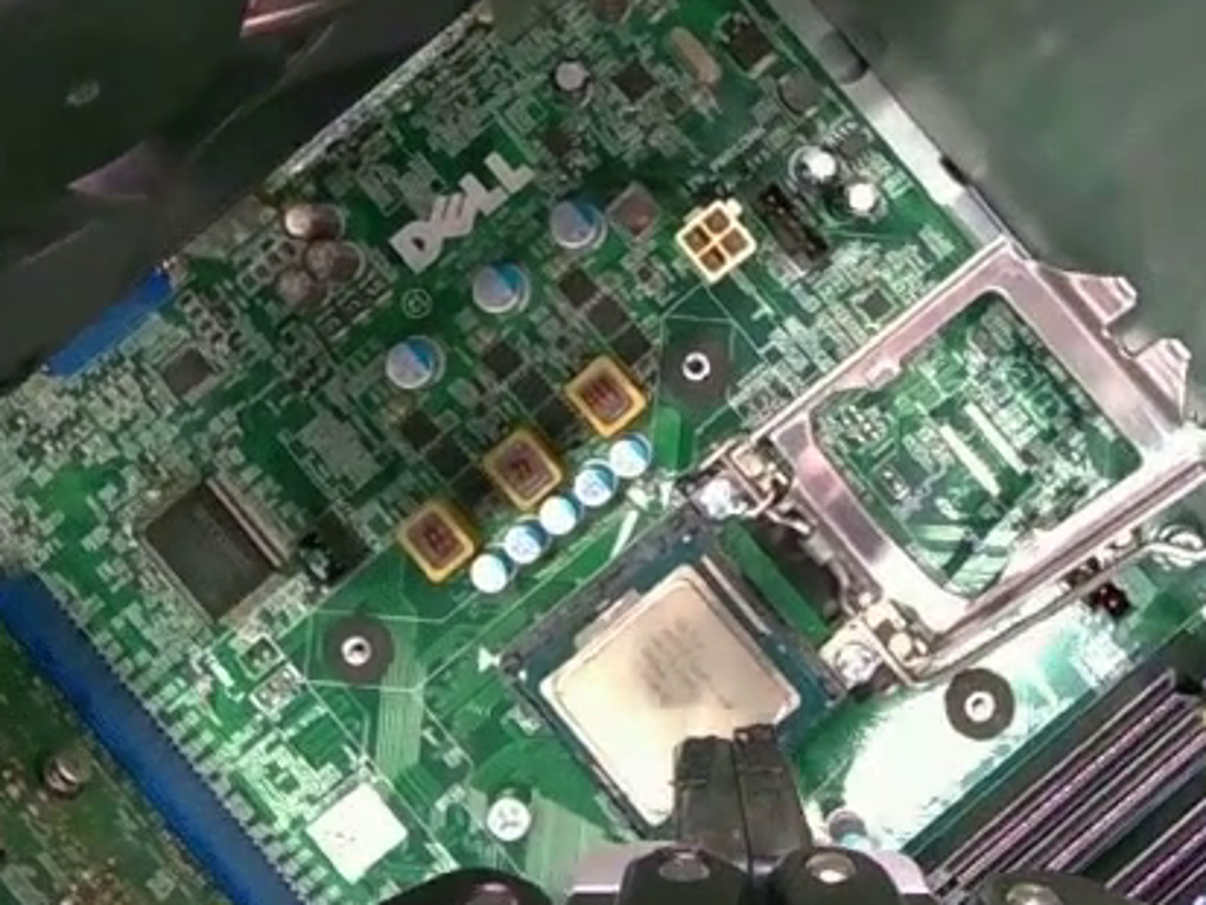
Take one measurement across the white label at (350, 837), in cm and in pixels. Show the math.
True size ≈ 1.3 cm
Edges: (329, 855), (388, 807)
Size in pixels = √((388 - 329)² + (855 - 807)²) = 76 px
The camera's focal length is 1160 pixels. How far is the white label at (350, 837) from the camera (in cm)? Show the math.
Depth = focal length · true size / size in pixels = 1160 · 1.3 / 76 = 19.8 cm
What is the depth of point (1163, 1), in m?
0.115
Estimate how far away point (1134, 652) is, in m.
0.197
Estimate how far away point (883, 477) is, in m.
0.198
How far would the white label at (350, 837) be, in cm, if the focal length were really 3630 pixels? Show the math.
Depth = focal length · true size / size in pixels = 3630 · 1.3 / 76 = 62.1 cm
